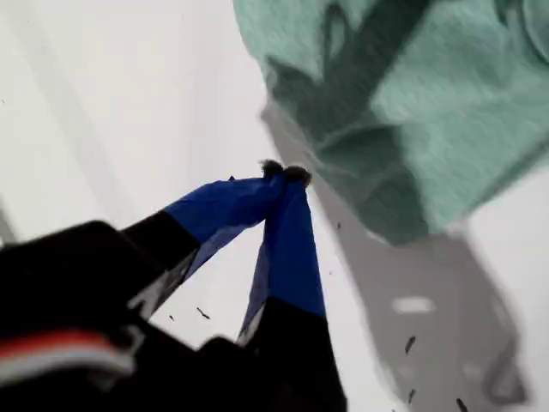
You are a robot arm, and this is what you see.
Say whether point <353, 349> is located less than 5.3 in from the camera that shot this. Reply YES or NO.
NO
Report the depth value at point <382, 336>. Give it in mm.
225
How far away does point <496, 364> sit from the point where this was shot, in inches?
8.0
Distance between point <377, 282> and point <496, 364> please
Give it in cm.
6.5
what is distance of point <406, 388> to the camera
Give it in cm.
23.1
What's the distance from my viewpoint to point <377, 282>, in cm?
21.6
